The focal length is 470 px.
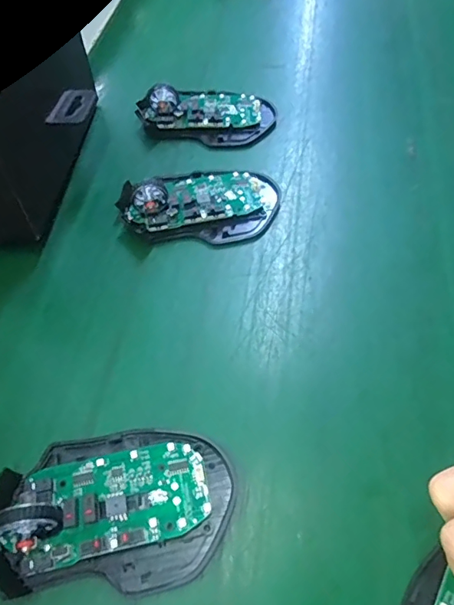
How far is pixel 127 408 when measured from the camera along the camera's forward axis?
10.50 inches

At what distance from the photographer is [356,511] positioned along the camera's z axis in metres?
0.240

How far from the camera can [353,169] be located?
38.2cm

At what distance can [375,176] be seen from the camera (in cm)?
37.3

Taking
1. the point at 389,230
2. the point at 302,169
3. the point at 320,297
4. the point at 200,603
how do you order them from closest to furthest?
the point at 200,603
the point at 320,297
the point at 389,230
the point at 302,169

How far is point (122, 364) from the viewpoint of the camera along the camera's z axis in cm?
28.6

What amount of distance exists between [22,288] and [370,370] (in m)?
0.234

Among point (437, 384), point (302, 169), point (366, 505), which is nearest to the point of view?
point (366, 505)

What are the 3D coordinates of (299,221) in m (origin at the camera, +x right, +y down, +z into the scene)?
(0.054, -0.060, 0.350)

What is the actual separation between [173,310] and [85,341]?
59 mm

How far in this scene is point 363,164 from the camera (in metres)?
0.384

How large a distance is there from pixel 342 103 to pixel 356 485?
1.127ft

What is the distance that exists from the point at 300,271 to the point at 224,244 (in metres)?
0.058

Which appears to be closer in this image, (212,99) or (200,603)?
(200,603)

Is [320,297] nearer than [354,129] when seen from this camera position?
Yes

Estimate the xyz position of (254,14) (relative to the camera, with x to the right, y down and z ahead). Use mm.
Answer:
(34, -349, 572)

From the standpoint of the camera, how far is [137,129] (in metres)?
0.427

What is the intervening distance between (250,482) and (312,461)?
3.6 centimetres

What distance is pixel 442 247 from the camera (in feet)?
1.112

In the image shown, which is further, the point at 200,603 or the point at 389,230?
the point at 389,230

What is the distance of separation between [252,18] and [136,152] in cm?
28.8

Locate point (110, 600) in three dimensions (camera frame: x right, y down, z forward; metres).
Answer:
(-0.053, 0.135, 0.214)

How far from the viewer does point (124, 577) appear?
0.218 m
